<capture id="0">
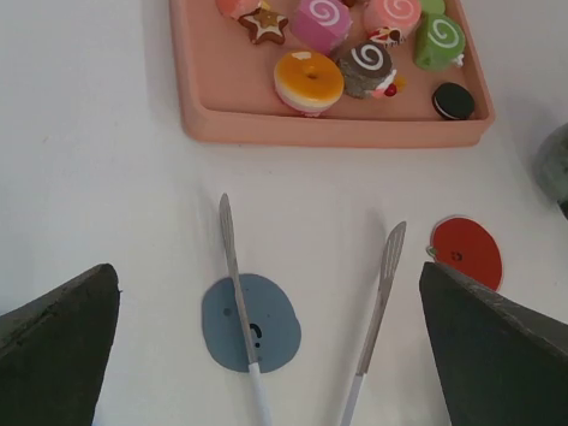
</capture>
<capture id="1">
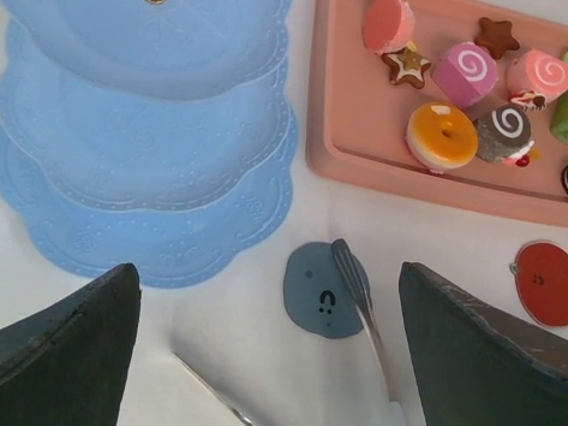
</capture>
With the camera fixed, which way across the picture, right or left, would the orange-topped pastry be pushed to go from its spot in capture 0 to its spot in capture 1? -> right
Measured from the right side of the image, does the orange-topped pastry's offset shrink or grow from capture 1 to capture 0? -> grow
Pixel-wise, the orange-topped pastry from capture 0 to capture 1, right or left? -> right
